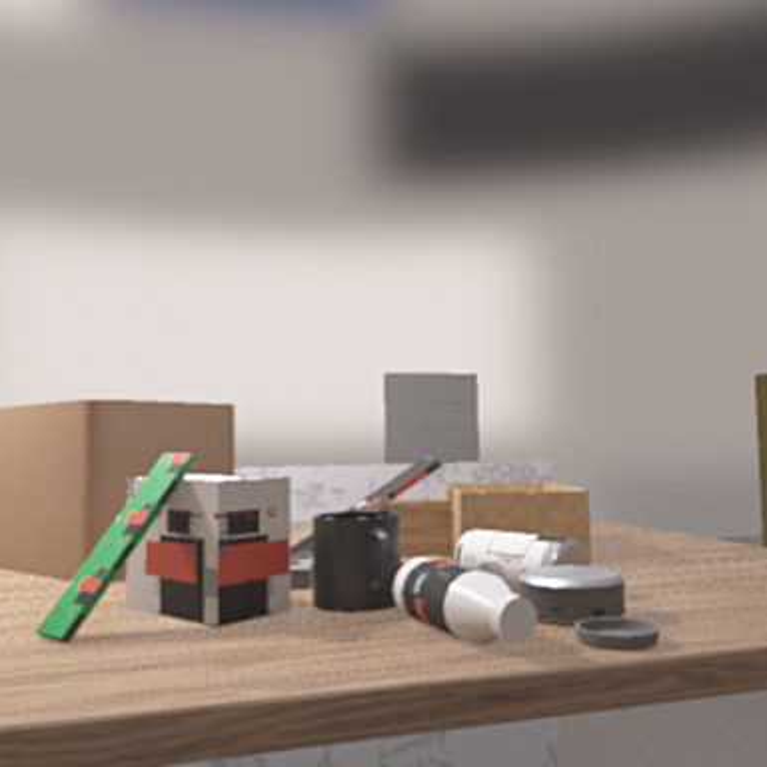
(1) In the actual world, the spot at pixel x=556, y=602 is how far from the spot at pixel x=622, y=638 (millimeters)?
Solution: ~85 millimetres
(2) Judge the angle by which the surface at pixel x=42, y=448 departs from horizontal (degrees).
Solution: ~90 deg
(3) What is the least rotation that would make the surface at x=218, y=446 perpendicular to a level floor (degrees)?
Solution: ~0 deg
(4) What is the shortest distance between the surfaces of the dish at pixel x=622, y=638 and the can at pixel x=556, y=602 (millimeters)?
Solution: ~16 millimetres
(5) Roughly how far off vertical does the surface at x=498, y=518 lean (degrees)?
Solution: ~0 deg
